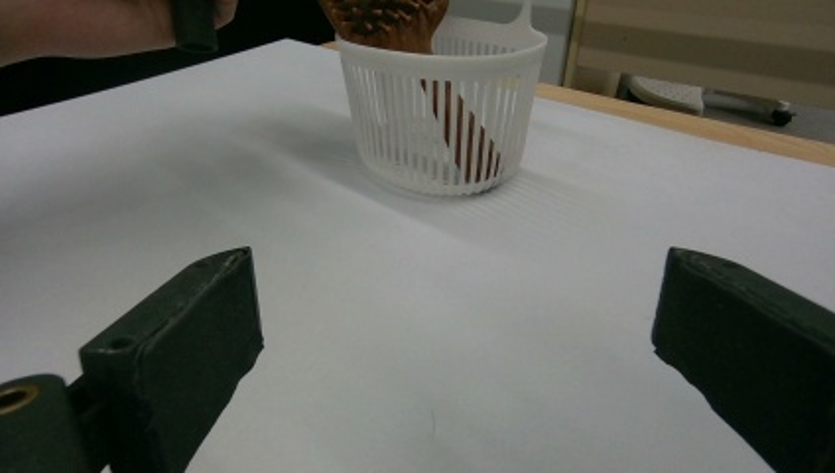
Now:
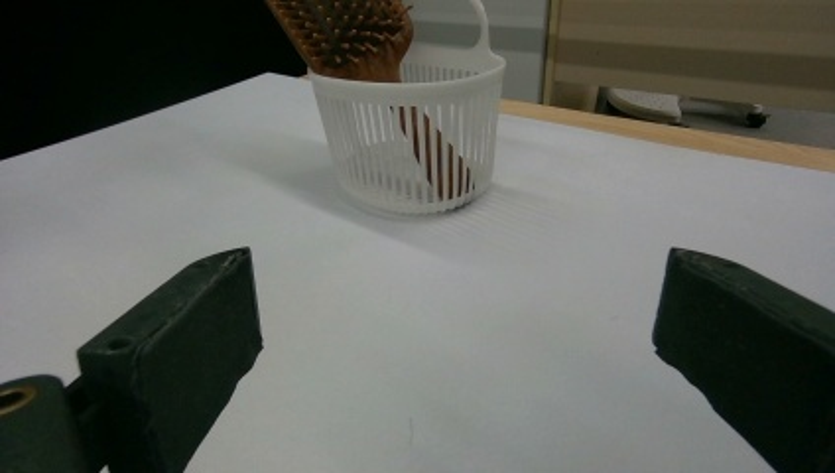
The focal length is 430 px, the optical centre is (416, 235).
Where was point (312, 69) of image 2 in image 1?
[340, 36]
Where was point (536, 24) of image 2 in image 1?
[564, 5]
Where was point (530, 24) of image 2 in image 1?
[558, 5]
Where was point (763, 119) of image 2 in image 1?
[788, 117]
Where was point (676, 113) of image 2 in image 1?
[699, 106]
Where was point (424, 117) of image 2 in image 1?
[457, 93]
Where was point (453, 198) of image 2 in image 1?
[481, 181]
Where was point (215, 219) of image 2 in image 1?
[231, 189]
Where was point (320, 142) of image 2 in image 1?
[342, 115]
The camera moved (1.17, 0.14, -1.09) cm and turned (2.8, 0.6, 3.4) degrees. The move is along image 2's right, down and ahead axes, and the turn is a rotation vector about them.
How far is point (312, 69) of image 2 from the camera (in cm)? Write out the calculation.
Same point in image 1: (340, 36)
Lens distortion: small
With the camera's turn undone = (340, 36) rotated by (-2.8, -0.6, -3.4) degrees = (326, 65)
Parallax in x = 326 - 312 = 14 px
Pixels from centre = 326 - 416 = -90 px
Depth = (focal length * move right - pixels from centre * move ahead) / parallax = (430 * 1.17 - (-90) * (-1.09)) / 14 = (503.1 - 98.1) / 14 = 405 / 14 = 28.9 cm
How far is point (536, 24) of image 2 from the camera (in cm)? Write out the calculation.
Same point in image 1: (564, 5)
Lens distortion: small
With the camera's turn undone = (564, 5) rotated by (-2.8, -0.6, -3.4) degrees = (543, 24)
Parallax in x = 543 - 536 = 7 px, too small to triangulate
Estimated depth ≈ 136.4 cm
